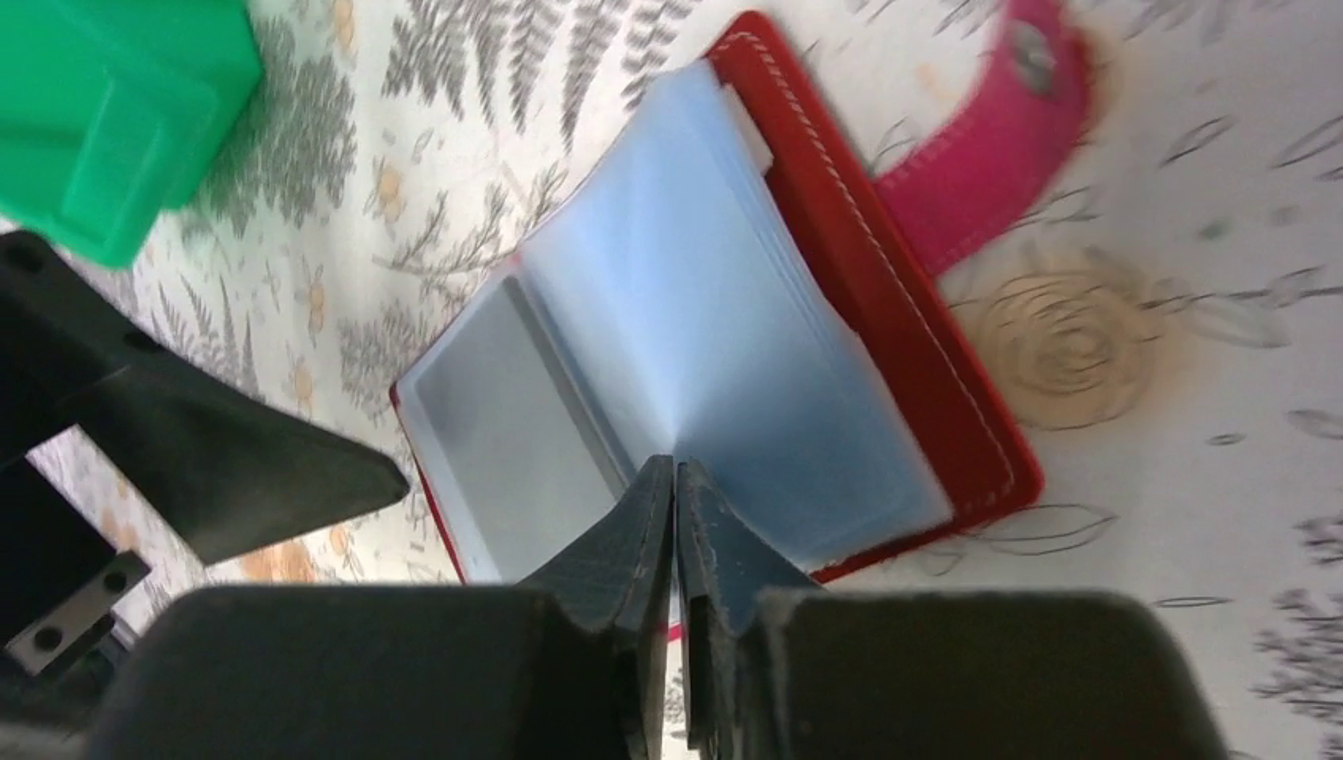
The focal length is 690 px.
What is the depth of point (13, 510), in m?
0.173
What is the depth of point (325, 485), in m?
0.180
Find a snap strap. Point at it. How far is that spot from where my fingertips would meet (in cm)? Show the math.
Where the fingertips would meet: pixel (674, 472), depth: about 14.9 cm
Snap strap: pixel (989, 133), depth: about 11.3 cm
Forward = object depth - fingertip depth = 11.3 - 14.9 = -3.6 cm
Right of the fingertips: about 5.2 cm
Down from the fingertips: about -6.1 cm
Distance = sqrt(forward^2 + right^2 + down^2) = sqrt((-3.6)^2 + 5.2^2 + (-6.1)^2) = 8.8 cm
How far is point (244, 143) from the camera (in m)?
0.266
